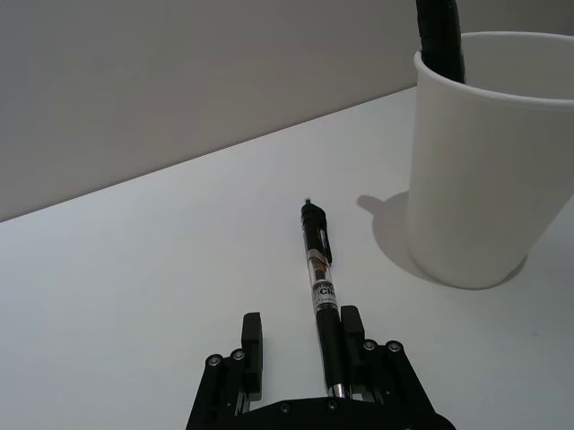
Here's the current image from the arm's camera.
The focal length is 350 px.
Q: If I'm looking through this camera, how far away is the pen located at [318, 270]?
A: Estimated at 7.8 inches.
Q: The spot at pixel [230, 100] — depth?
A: The spot at pixel [230, 100] sits about 12.1 inches away.
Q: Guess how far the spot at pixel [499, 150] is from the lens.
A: The camera is 5.3 inches from the spot at pixel [499, 150].
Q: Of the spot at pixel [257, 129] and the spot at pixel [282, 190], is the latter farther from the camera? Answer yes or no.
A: no
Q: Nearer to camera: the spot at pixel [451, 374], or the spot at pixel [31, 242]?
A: The spot at pixel [451, 374].
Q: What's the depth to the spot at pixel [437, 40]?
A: The depth is 6.1 inches.
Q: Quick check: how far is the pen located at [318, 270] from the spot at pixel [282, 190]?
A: 3.8 inches or so.
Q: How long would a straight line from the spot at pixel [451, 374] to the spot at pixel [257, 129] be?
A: About 10.0 inches apart.
